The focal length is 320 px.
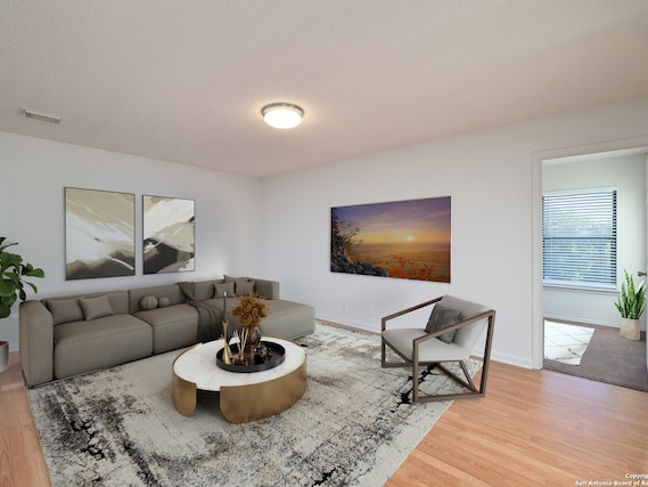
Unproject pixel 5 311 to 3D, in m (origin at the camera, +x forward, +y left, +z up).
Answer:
(2.99, 3.14, -0.67)

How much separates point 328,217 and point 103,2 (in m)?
3.91

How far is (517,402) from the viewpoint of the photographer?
2767 millimetres

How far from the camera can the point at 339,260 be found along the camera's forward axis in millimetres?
5136

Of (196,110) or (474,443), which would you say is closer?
(474,443)

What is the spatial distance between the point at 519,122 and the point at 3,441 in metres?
5.14

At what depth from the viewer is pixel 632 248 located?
5.06 metres

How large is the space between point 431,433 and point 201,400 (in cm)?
178

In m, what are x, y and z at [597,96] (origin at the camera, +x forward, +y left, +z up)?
(2.93, -2.38, 1.28)

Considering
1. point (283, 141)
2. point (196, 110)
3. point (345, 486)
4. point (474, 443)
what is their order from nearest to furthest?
point (345, 486), point (474, 443), point (196, 110), point (283, 141)

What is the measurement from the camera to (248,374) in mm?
2477

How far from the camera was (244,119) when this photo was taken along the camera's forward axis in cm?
323

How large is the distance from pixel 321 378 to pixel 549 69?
313 centimetres

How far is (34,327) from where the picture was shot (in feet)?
8.94

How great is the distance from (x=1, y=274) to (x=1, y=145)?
158 centimetres

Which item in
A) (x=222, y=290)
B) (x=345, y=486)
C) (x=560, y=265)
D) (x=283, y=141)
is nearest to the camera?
(x=345, y=486)

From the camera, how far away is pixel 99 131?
3.50 m

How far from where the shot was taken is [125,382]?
113 inches

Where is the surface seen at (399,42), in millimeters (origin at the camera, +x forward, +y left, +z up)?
(2052, -468, 1267)

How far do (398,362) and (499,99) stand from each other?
107 inches

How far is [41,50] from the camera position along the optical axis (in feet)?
6.56

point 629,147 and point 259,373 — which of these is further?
point 629,147

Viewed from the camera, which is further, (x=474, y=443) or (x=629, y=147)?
(x=629, y=147)
